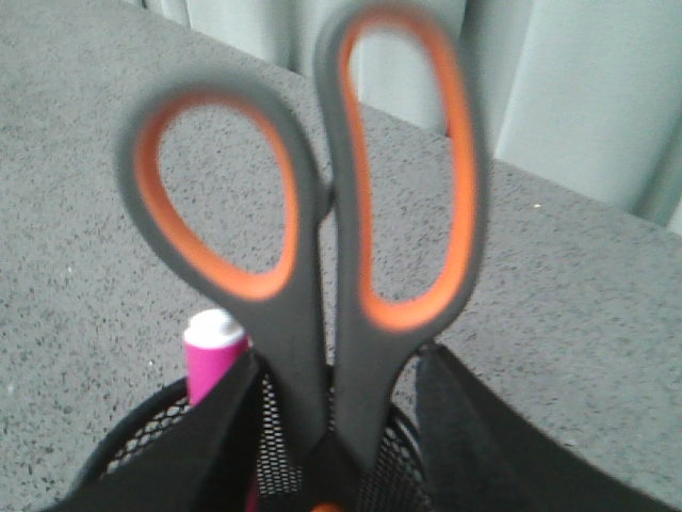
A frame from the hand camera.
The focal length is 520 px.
Measured from the camera, pixel [172, 310] sits behind pixel [485, 493] by 7.8 inches.
Looking through the camera, the scissors at pixel [352, 245] is about 4.1 inches away.
Pixel [662, 56] appears at a camera distance of 10.7 inches.
The estimated depth of pixel [347, 483] from the camera is 5.0 inches.
The vector from pixel [353, 267] to pixel [392, 44] has a length of 11.5 inches.
Relative to the camera, pixel [392, 44] sits at a depth of 14.1 inches.
Between pixel [347, 483] and the scissors at pixel [352, 245], the distance is 2.4 inches.
Pixel [353, 267] appears at a camera distance of 4.0 inches.
